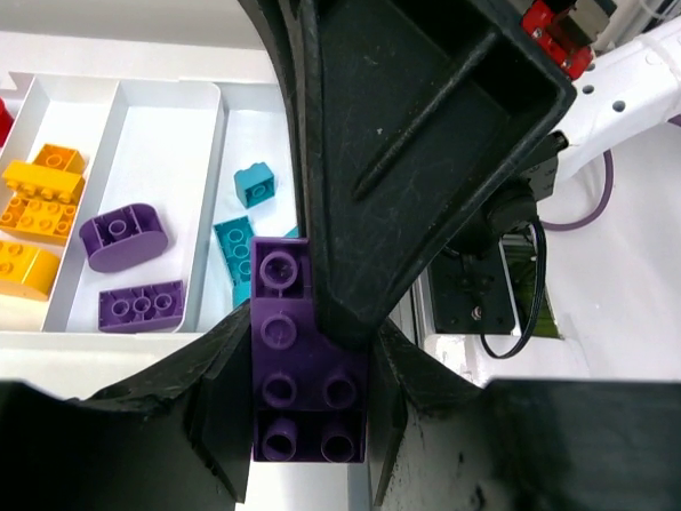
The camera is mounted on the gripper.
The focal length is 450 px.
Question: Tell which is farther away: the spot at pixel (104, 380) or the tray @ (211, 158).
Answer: the tray @ (211, 158)

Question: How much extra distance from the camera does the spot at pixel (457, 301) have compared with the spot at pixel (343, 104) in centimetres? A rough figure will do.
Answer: 29 centimetres

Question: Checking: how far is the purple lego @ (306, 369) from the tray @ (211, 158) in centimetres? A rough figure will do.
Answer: 34 centimetres

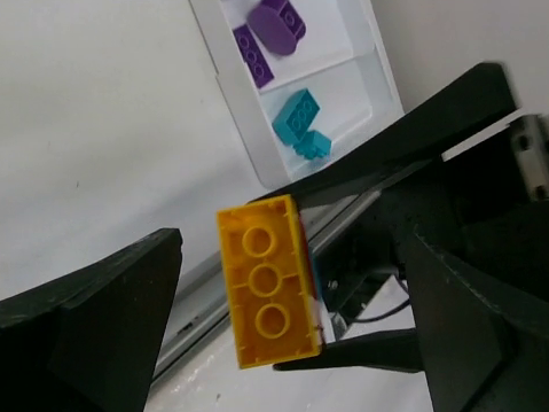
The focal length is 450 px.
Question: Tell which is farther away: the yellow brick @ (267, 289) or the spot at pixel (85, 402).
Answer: the yellow brick @ (267, 289)

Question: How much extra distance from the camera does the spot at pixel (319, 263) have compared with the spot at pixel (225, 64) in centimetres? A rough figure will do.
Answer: 9 centimetres

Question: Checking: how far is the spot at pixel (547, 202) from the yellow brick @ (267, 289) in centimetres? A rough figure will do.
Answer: 11 centimetres

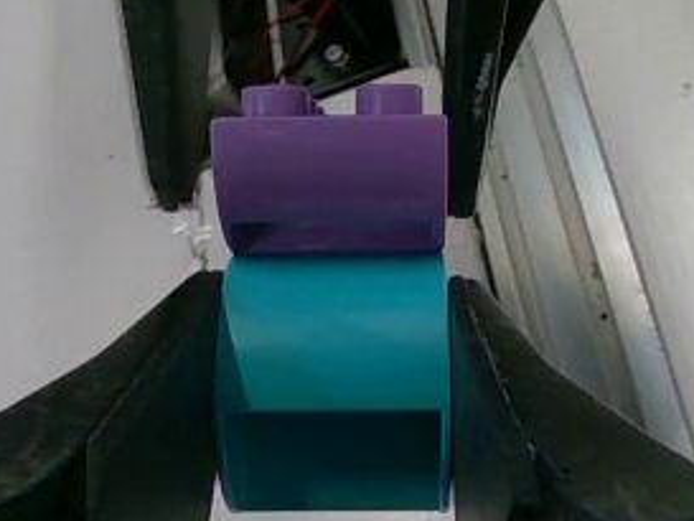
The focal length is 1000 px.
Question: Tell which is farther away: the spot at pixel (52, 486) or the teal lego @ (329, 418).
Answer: the teal lego @ (329, 418)

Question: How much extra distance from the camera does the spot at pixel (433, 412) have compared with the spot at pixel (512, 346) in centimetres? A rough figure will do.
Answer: 2 centimetres

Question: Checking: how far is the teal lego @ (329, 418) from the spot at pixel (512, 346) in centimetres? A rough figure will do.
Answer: 3 centimetres

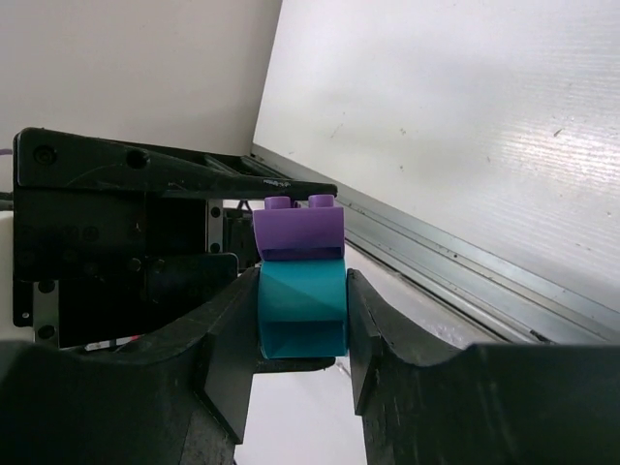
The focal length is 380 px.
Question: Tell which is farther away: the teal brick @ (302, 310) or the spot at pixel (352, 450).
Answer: the spot at pixel (352, 450)

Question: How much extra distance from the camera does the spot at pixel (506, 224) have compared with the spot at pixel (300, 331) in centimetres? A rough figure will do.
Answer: 19 centimetres

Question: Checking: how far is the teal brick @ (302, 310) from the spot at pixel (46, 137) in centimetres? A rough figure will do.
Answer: 12 centimetres

